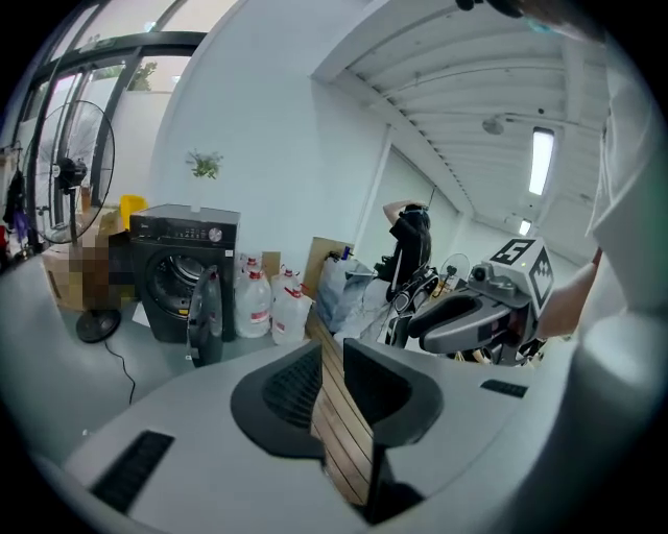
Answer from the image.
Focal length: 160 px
Compute the depth of the surface at 221,150 in camera coordinates. [metres] Digits only. Answer: 0.98
The surface at 442,231 — depth, in metres? Digits only. Answer: 3.52
What distance is the surface at 388,244 from the camera at, in metres? Digits only. Answer: 2.56
How far is the surface at 191,263 from me, looking through this camera, in metres? Digits only. Answer: 0.65
